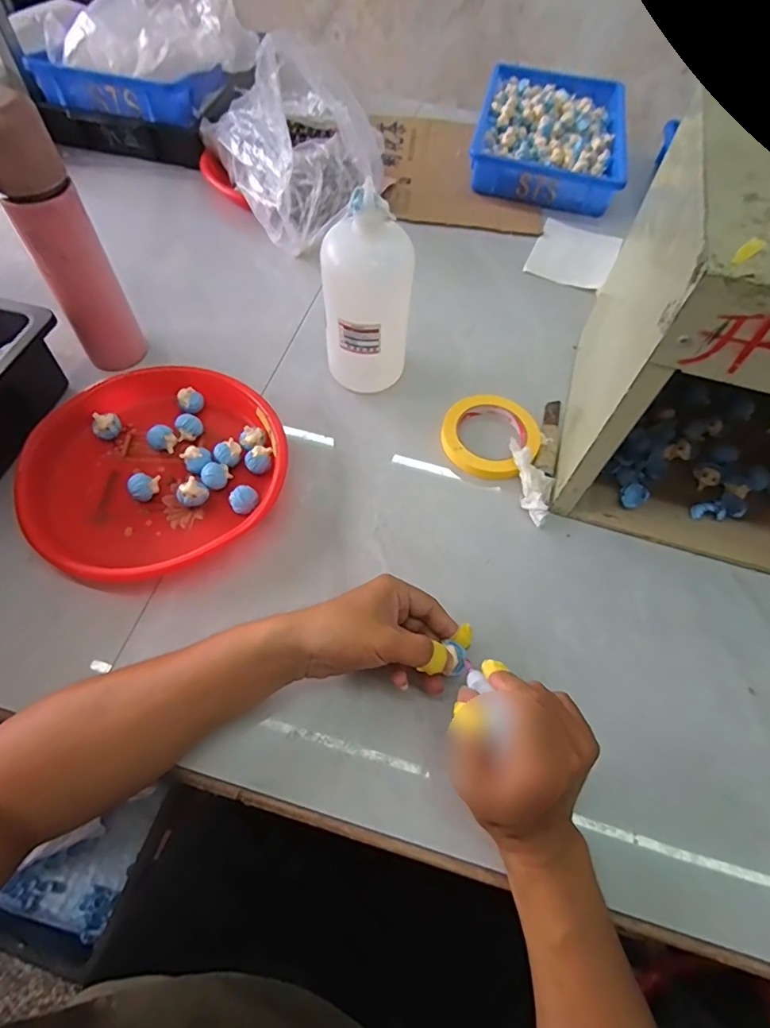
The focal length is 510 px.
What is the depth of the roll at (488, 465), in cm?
57.0
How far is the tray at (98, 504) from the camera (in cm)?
52.4
